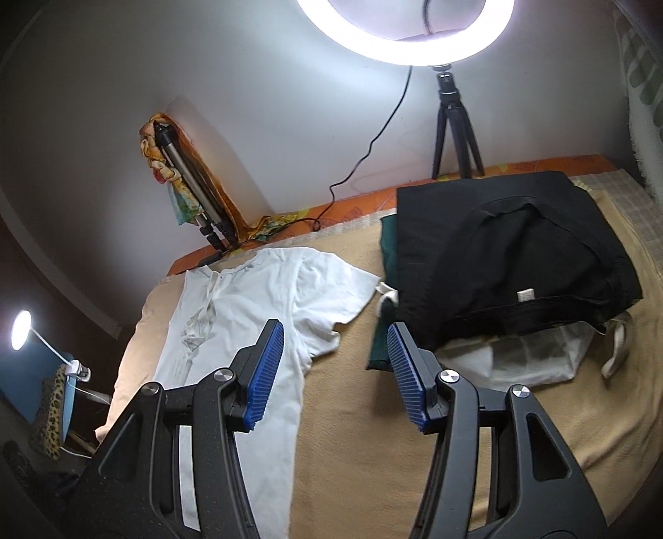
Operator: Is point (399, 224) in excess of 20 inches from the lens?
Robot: no
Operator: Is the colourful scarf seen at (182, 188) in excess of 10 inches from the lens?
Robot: yes
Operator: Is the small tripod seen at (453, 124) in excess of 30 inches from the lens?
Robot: no
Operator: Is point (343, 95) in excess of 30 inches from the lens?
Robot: no
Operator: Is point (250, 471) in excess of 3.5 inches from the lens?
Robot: yes
